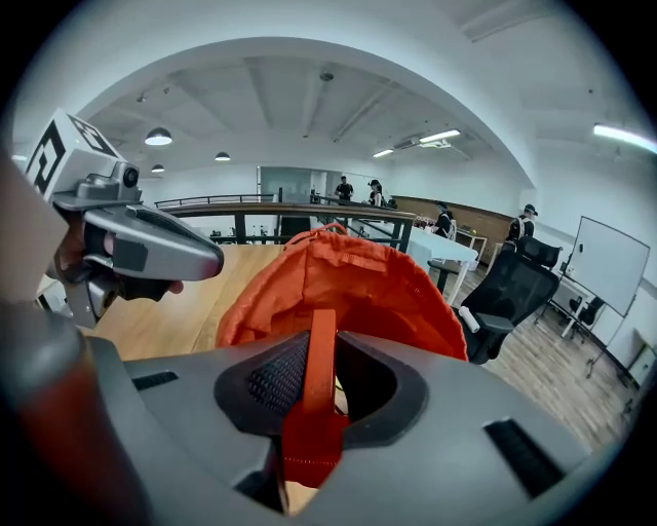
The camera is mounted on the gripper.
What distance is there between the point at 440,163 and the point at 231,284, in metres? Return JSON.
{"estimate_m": 6.27}
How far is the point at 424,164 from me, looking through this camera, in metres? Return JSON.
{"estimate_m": 4.53}
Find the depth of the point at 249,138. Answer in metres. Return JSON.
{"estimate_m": 4.84}
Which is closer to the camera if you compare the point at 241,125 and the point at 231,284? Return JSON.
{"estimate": "point at 231,284"}
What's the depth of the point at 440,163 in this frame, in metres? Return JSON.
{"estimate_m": 3.91}
